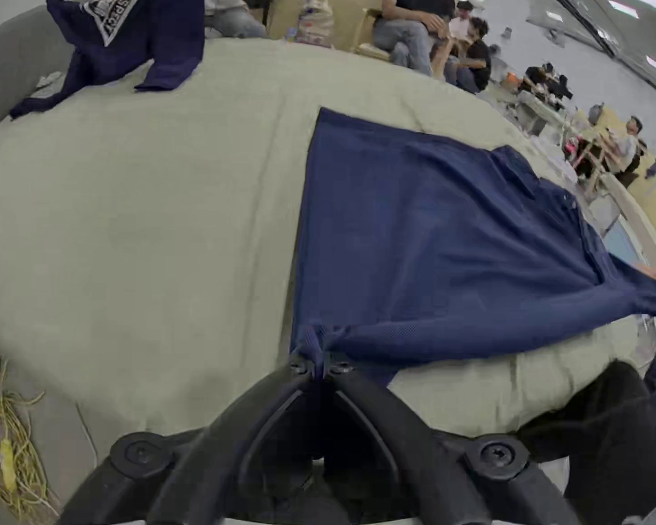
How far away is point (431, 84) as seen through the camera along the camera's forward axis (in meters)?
0.726

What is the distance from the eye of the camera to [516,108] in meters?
2.883

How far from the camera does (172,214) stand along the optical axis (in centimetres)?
21.3

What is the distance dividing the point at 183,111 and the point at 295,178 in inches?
9.67

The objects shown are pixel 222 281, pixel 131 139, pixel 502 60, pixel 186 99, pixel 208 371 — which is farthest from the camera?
pixel 502 60

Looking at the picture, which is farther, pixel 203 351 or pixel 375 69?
pixel 375 69

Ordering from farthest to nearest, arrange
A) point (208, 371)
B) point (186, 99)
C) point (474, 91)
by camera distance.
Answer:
point (474, 91), point (186, 99), point (208, 371)

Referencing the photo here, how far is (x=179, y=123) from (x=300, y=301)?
31.9 centimetres

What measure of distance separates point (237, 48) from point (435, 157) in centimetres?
73.6

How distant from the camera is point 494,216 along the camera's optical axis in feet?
0.958

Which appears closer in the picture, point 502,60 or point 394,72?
point 394,72

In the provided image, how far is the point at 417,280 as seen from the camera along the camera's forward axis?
20.6 cm

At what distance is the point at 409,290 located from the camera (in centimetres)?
20.1

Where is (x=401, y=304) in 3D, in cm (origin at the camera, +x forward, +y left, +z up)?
(19.9, -5.9, -3.4)

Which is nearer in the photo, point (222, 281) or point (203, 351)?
point (203, 351)

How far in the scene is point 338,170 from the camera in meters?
0.267

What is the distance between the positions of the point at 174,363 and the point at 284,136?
29.8cm

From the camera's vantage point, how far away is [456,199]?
29.4 centimetres

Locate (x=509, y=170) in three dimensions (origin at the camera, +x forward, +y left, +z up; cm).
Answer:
(36.6, -33.0, 15.6)

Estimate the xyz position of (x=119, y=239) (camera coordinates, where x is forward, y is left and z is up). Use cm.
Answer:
(18.5, 19.4, 1.7)

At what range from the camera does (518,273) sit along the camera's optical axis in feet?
0.806

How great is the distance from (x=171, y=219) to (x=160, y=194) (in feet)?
0.134

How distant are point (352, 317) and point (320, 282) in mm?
37
